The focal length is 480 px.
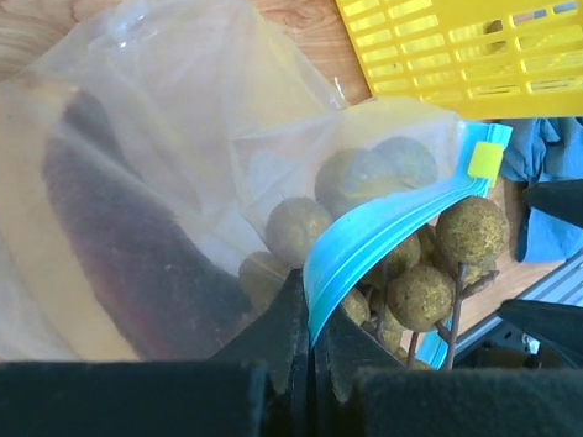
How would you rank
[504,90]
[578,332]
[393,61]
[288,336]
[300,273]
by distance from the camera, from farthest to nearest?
[393,61]
[504,90]
[578,332]
[300,273]
[288,336]

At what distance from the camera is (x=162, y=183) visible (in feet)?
1.124

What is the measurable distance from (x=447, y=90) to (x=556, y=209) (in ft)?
0.645

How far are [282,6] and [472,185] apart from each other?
1.010 feet

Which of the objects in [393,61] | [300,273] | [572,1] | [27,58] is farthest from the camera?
[393,61]

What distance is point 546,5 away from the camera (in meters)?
0.285

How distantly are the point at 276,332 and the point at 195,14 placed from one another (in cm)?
32.4

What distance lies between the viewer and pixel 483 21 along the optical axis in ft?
1.063

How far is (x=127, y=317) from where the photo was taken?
331 millimetres

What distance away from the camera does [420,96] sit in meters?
0.404

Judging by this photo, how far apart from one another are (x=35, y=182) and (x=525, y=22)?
0.329 metres

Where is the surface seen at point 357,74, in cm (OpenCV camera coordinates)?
(6.3, -13.6, 45.5)

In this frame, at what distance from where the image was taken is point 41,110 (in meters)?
0.310

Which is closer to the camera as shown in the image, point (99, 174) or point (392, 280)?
point (392, 280)

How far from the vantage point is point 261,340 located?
9.2 cm

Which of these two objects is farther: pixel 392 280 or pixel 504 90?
pixel 504 90

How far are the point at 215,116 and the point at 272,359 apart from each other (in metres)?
0.304

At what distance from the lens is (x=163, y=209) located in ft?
1.116

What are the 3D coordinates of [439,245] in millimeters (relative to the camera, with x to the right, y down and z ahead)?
(51, 9, 164)

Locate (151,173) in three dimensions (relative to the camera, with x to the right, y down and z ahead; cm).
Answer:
(-9.7, -3.1, 34.1)

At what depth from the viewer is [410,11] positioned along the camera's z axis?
36.8 centimetres

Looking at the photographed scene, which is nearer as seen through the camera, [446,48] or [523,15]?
[523,15]

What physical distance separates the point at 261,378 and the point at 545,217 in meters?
0.650
